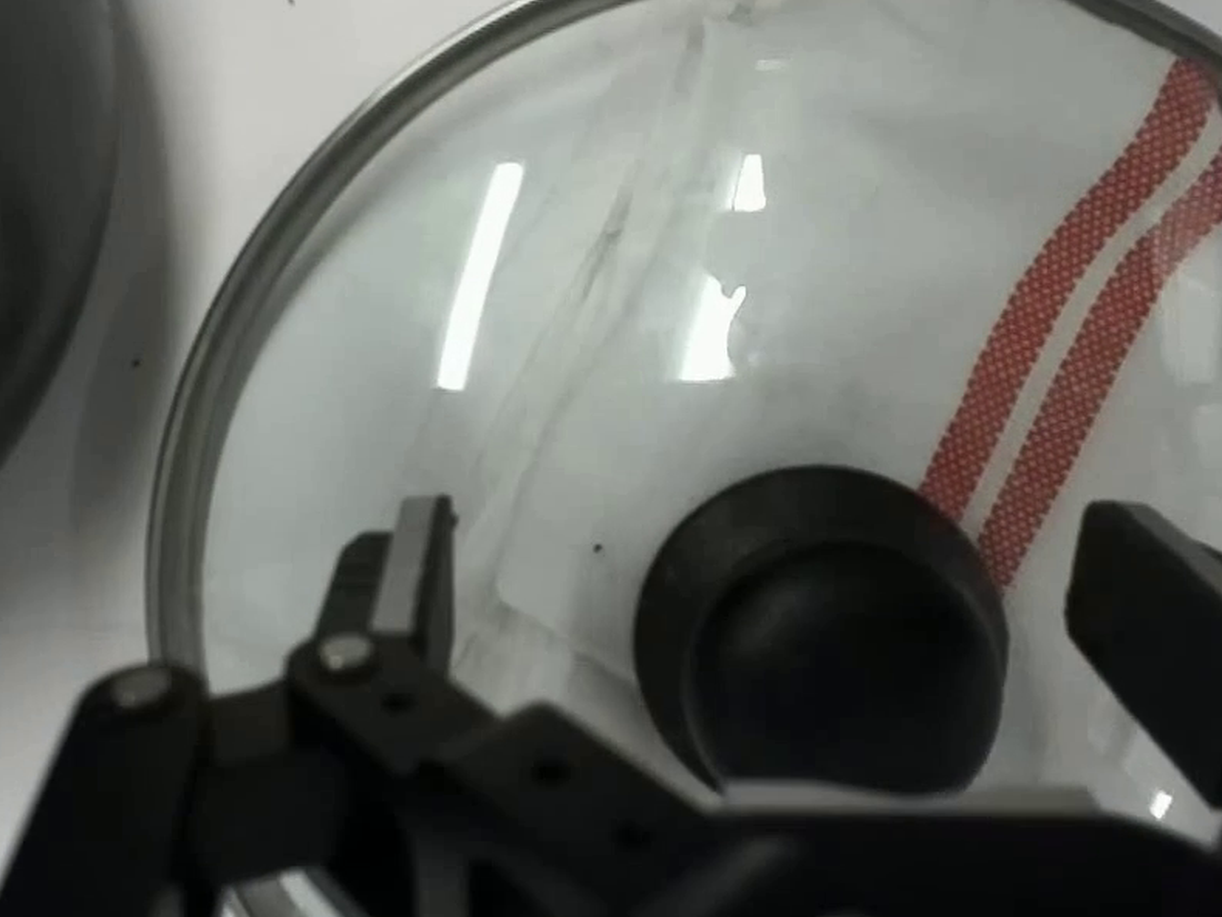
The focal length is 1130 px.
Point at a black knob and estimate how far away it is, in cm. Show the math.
Position in the image: (837, 657)
Edge pixels: (635, 618), (1008, 637)
Size in pixels = √((1008 - 635)² + (637 - 618)²) = 373 px
Actual size ≈ 6.0 cm
Depth = focal length · actual size / size in pixels = 1130 · 6.0 / 373 = 18.2 cm
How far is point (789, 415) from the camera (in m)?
0.21
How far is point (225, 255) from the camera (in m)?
0.24
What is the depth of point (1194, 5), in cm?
24.6
